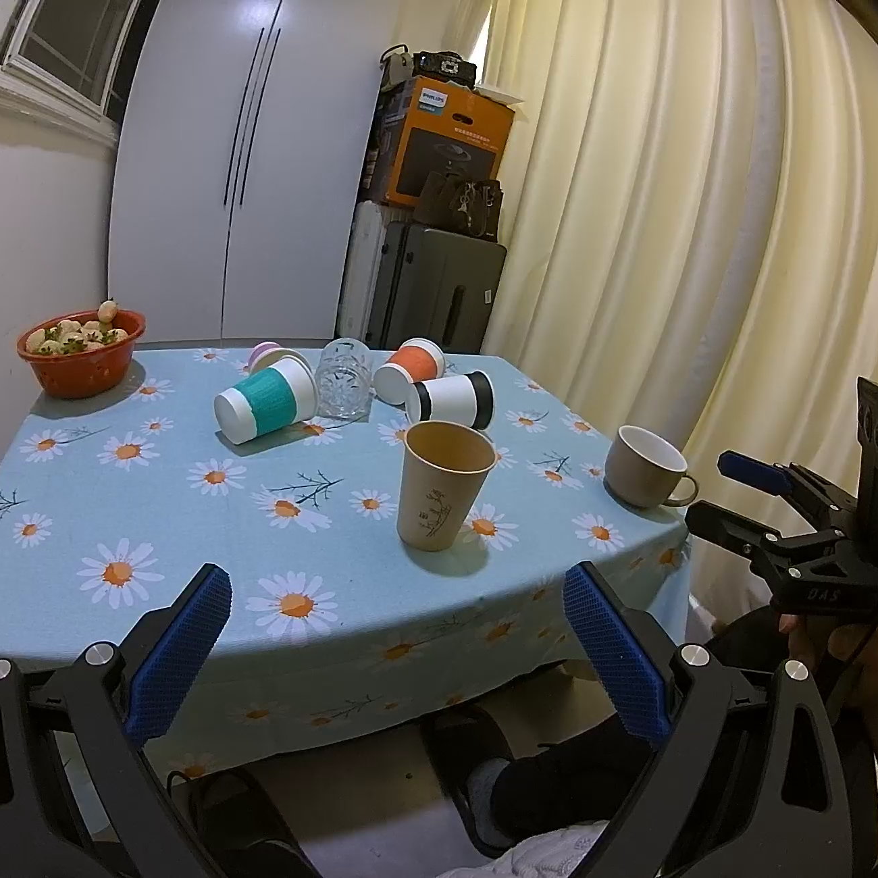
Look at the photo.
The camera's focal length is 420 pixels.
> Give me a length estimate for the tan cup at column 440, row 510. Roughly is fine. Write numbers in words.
One hundred two millimetres.
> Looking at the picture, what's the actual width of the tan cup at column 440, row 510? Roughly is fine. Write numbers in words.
Fifty-eight millimetres.
